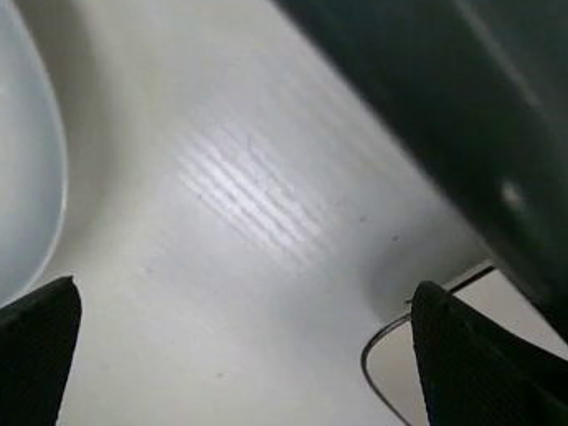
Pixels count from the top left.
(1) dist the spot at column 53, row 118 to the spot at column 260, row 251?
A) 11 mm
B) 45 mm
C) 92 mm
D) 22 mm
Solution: C)
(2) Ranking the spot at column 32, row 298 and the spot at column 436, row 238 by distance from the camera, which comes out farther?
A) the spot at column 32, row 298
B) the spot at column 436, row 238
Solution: B)
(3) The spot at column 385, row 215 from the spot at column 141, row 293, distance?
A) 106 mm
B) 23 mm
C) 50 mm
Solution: A)
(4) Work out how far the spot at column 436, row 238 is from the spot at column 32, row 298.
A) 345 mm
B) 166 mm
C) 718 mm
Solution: B)
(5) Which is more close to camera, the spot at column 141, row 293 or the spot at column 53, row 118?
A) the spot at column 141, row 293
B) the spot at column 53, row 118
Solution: B)
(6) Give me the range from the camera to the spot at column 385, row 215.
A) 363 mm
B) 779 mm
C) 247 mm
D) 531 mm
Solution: C)
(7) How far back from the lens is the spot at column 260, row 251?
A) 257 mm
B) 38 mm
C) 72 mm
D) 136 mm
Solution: A)
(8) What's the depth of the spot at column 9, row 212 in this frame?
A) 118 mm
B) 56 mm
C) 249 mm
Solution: C)
